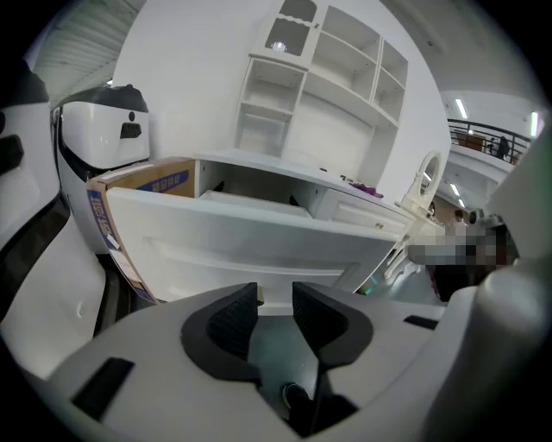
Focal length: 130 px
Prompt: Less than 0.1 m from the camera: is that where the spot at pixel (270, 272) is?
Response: no

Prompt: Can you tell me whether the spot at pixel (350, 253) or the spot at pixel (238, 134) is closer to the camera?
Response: the spot at pixel (350, 253)

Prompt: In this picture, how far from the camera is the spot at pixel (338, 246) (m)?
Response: approximately 0.140 m

